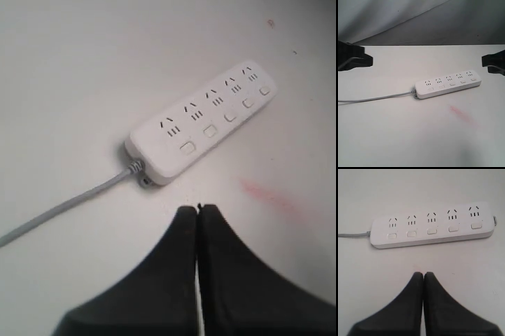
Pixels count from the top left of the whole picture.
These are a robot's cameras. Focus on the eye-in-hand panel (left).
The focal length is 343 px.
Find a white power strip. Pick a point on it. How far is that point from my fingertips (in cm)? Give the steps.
Where the fingertips would meet: pixel (198, 244), depth ≈ 12.0 cm
White power strip: pixel (200, 122), depth ≈ 42.7 cm
Forward = object depth - fingertip depth = 42.7 - 12.0 = 30.7 cm
Right of the fingertips ≈ 0.6 cm
Down from the fingertips ≈ -6.9 cm
Total distance = √(forward² + right² + down²) = √(30.7² + 0.6² + (-6.9)²) = 31.5 cm
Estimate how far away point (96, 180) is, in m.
0.36
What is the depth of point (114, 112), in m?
0.41
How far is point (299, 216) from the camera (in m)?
0.46
